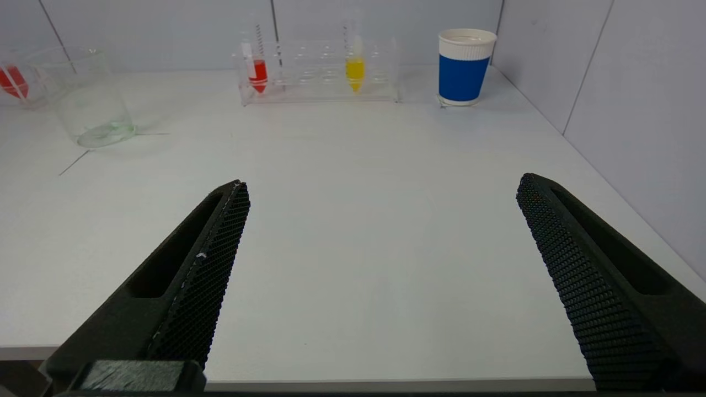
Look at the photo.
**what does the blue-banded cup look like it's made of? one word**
paper

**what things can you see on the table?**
a clear rack, tubes with red and yellow contents, a clear glass, a blue and white cup

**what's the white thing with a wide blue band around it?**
a disposable cup

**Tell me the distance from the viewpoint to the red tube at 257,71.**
Approx. 522 mm

